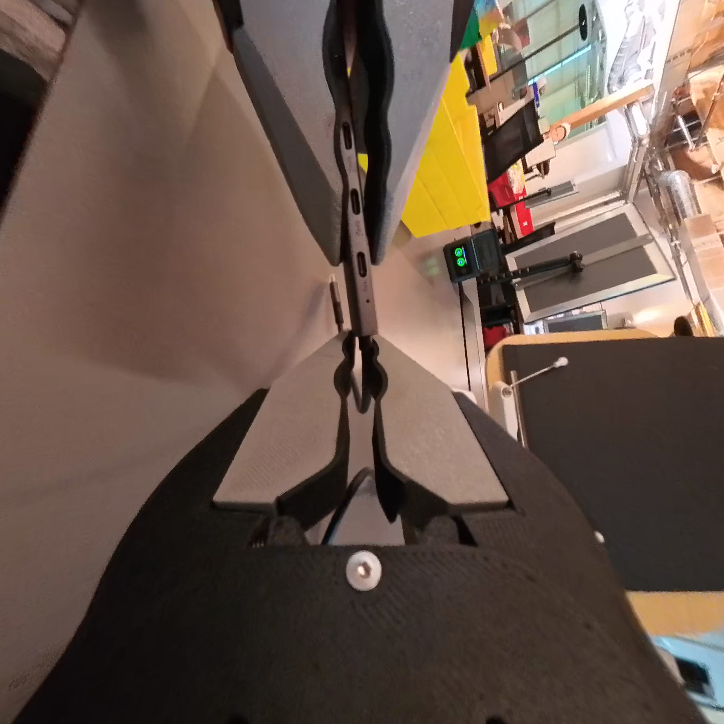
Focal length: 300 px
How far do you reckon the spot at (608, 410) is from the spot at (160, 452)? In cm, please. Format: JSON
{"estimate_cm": 45.9}
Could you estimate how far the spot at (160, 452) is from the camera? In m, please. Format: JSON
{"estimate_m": 0.135}
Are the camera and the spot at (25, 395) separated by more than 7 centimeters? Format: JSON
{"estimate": true}
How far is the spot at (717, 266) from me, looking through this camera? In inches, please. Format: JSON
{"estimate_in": 158.2}
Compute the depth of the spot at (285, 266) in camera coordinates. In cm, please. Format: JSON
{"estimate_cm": 21.9}
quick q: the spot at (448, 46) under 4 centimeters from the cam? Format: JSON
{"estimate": false}
